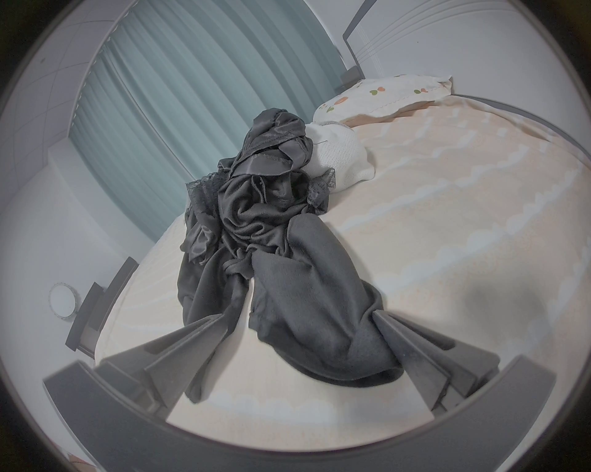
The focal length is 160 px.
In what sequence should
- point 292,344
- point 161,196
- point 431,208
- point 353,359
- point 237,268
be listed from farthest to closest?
point 161,196 → point 237,268 → point 431,208 → point 292,344 → point 353,359

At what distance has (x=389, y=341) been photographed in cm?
6.7

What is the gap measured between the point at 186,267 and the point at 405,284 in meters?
0.279

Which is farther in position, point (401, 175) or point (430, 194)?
point (401, 175)

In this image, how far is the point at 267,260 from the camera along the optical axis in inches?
5.53

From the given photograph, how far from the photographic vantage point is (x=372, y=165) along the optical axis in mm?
219

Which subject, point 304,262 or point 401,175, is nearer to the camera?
point 304,262

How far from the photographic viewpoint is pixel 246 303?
0.163 meters

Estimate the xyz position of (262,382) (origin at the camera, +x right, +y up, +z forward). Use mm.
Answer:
(-25, -113, 95)

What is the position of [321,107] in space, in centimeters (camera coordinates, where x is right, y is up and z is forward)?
(14.4, 70.0, 71.1)

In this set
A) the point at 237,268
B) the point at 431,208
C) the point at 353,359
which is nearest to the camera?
the point at 353,359

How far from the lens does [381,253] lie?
0.407ft

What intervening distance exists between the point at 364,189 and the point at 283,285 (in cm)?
15.8

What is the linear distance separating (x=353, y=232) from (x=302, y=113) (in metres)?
1.381

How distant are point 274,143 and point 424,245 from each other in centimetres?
19.1

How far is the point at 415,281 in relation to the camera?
93 millimetres

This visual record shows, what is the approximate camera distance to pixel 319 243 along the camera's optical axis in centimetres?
12.6

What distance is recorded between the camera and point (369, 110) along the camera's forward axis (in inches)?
12.89

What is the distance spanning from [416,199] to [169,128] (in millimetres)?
1907

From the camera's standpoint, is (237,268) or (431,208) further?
(237,268)

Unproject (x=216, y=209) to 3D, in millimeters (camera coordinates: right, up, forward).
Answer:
(-106, 36, 202)

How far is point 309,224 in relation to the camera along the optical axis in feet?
0.491

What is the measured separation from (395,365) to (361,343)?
2.2 cm
